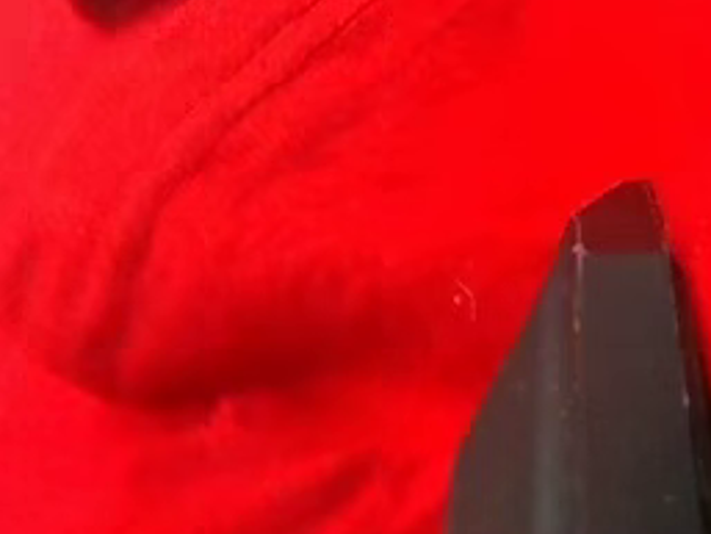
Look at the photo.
Prompt: Can you tell how far the spot at (189,325) is from the camera? Answer in meters.
Response: 0.124 meters

Prompt: Now find how far the spot at (189,325) is from the spot at (12,510). Answer in meters.
Response: 0.034 meters

Prompt: Does the spot at (693,305) or the spot at (65,17) sit farther from the camera?
Response: The spot at (65,17)

Prompt: If I drew a straight line from the spot at (430,167) to the spot at (601,377), how long would it be? Answer in meters.
Response: 0.050 meters

Prompt: I need to know which is nearer the camera, the spot at (693,231) or the spot at (12,510).
Response: The spot at (693,231)

